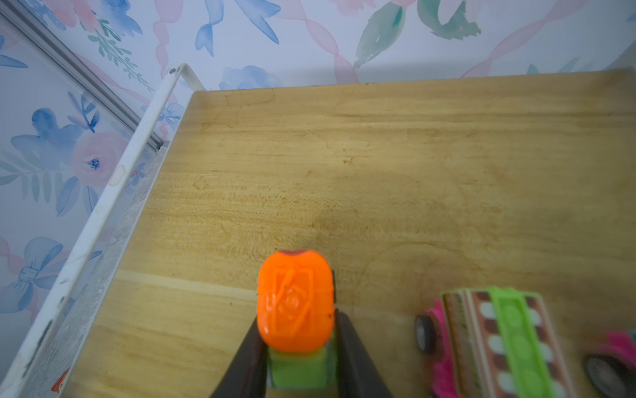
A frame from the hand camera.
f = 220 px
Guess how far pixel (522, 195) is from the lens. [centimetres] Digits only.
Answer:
11.0
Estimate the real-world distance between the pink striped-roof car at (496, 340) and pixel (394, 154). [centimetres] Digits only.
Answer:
9.2
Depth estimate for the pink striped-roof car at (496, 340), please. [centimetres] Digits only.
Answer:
6.4
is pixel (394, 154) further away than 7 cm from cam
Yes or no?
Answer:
yes
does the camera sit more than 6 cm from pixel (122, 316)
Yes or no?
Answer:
yes
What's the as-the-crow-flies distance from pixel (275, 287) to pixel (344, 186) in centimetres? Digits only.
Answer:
7.1
